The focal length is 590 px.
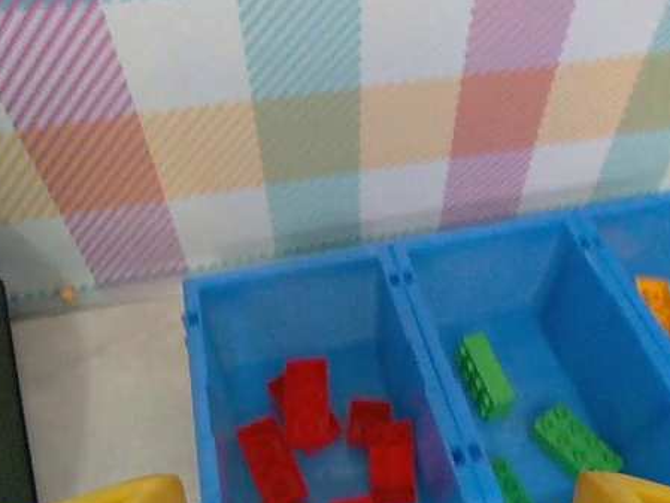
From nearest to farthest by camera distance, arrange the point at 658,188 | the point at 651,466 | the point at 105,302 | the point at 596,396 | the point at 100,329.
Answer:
the point at 651,466, the point at 596,396, the point at 100,329, the point at 105,302, the point at 658,188

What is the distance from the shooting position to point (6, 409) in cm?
42.5

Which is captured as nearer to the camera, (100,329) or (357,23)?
(357,23)

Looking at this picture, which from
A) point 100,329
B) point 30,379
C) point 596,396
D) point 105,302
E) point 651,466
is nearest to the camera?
point 651,466

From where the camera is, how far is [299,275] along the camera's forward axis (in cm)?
43.1

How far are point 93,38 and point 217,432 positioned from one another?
27.8 centimetres

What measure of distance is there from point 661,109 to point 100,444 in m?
0.59

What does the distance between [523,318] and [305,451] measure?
23.0 cm

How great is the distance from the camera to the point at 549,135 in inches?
22.12

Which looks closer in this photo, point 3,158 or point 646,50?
point 3,158

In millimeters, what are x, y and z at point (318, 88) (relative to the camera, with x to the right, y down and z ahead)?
(-12, -130, 479)

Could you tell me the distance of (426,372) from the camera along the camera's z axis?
0.37 metres

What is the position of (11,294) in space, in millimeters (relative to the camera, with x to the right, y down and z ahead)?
(-306, 42, 570)

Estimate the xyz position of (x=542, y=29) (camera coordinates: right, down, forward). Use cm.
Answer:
(17.0, -18.2, 47.7)

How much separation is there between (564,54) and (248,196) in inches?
11.97

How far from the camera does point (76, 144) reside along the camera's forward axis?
1.550 feet

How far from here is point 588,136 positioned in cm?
57.4

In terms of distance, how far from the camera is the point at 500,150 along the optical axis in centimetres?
56.4

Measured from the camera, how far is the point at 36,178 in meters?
0.49

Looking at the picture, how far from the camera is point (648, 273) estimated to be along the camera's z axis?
1.758ft

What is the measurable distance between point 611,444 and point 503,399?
91 mm

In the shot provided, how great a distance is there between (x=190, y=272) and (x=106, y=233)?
0.09 m

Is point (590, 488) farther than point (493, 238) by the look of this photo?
No
